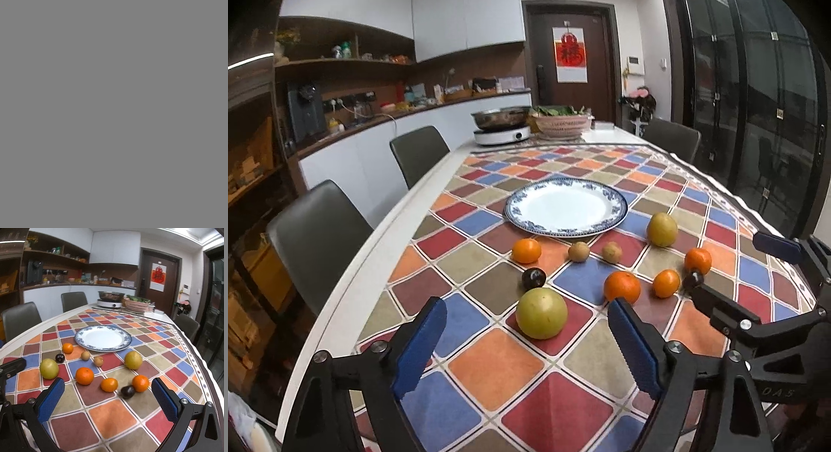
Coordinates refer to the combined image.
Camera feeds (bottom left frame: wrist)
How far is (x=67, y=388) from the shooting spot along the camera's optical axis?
19.9cm

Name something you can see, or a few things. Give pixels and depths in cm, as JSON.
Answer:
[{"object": "plate", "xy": [103, 340], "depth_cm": 39.8}, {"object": "dark plum", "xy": [128, 391], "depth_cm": 19.0}]

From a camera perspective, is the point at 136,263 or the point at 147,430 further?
the point at 136,263

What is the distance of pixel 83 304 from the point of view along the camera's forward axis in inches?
45.24

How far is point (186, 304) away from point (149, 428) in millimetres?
2388

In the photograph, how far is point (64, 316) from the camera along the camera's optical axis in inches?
25.26

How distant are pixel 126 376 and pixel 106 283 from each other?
2.240 meters

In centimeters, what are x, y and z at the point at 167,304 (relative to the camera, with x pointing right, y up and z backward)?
(132.0, 86.0, -221.2)

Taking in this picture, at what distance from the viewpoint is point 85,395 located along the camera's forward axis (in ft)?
0.629

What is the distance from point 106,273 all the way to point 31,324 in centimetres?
200.3

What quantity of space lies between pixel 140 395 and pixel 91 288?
2.182 metres

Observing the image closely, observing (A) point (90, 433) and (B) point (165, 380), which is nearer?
(A) point (90, 433)

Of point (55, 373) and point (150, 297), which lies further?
point (150, 297)

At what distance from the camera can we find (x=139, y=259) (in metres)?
1.577

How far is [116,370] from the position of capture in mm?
272

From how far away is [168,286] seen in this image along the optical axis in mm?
2024

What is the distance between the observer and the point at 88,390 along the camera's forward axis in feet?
0.675

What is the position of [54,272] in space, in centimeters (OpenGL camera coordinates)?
(-94.8, 116.2, -131.6)
